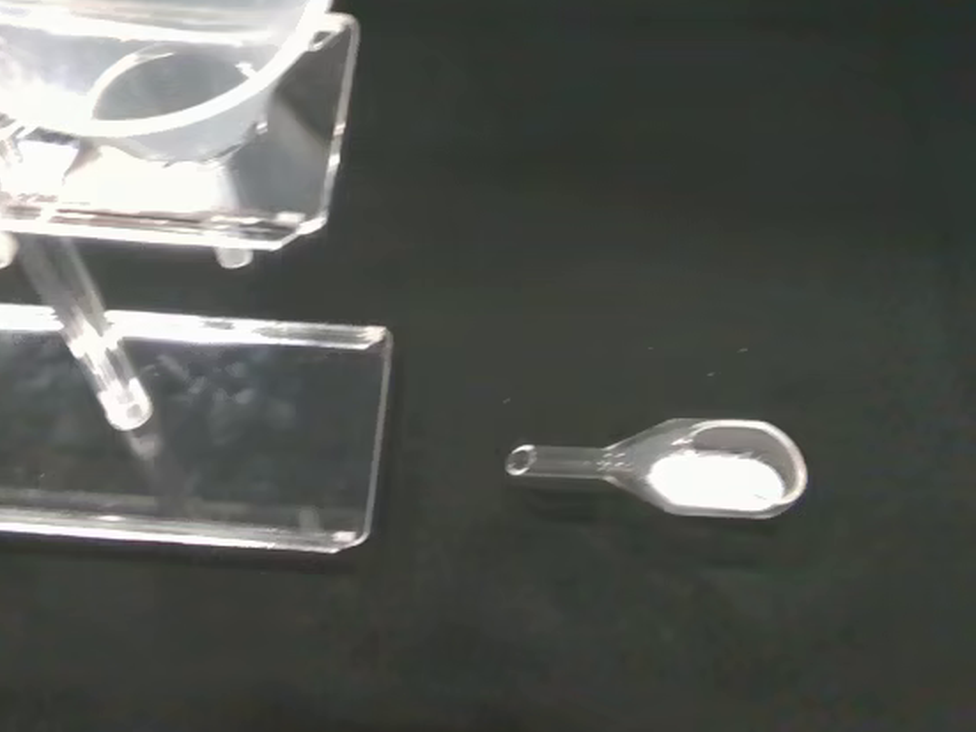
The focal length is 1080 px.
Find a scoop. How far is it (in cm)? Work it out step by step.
Location: (695, 468)
Edge pixels: (507, 462), (804, 471)
Span in the image = √((804 - 507)² + (471 - 462)²) = 297 px
Physical span ≈ 10.7 cm
Depth = focal length · physical span / span in the image = 1080 · 10.7 / 297 = 38.9 cm
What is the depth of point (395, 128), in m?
0.52
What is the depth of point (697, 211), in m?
0.48
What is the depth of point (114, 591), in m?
0.39
